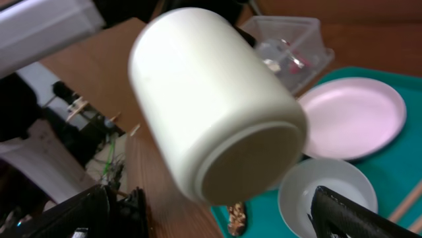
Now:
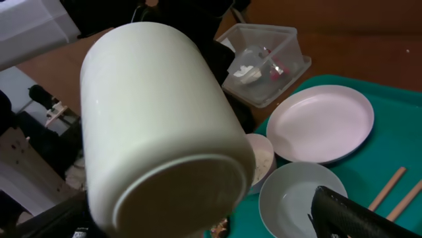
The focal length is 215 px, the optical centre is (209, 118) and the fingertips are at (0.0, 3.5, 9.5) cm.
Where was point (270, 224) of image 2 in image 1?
[289, 221]
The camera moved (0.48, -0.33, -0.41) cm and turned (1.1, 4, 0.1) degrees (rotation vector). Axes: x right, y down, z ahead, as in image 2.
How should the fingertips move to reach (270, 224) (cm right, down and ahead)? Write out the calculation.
In image 1: (289, 221)
Lens distortion: small
Corrected for the turn = (289, 221) rotated by (-1.1, -4, -0.1) degrees = (273, 224)
Disparity in x = 273 - 270 = 3 px, too small to triangulate
Depth by eye ≈ 30.5 cm
Right of the camera ≈ 8.7 cm
Down from the camera ≈ 15.2 cm
From the fingertips = (right, down, depth) - fingertips = (8.7, 15.2, 30.5) - (0.0, 3.5, 9.5) = (8.7, 11.7, 21.0) cm
Between the fingers? no
